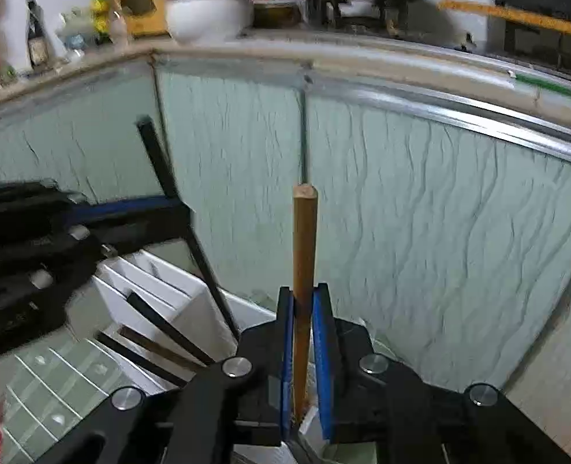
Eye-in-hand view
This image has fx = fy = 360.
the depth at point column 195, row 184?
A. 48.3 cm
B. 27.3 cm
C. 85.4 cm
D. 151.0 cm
C. 85.4 cm
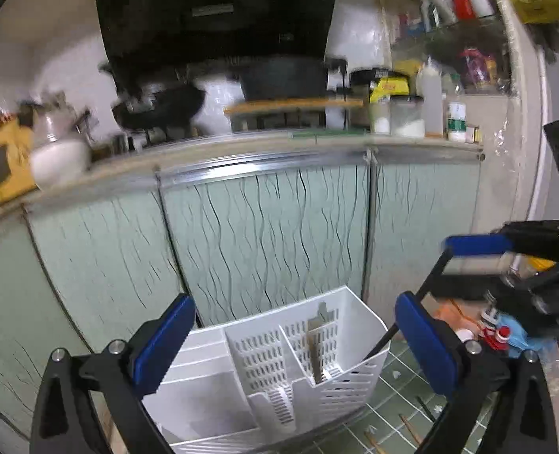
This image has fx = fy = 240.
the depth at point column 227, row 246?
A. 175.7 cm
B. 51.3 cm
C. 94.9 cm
B. 51.3 cm
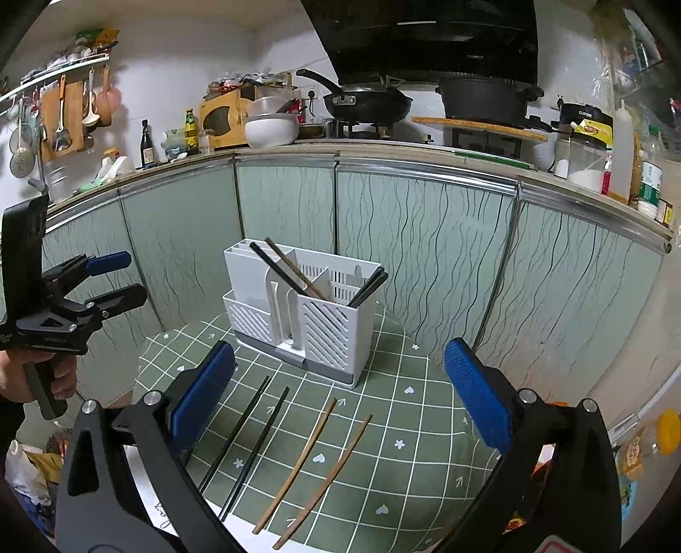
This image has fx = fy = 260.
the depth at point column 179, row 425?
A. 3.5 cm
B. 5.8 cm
B. 5.8 cm
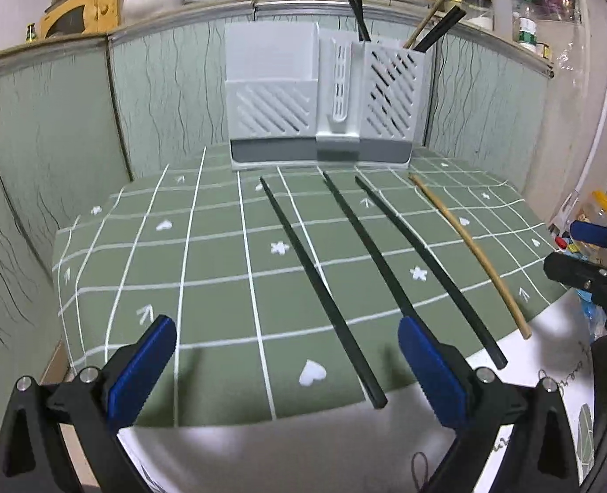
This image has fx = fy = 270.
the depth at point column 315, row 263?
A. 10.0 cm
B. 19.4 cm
B. 19.4 cm
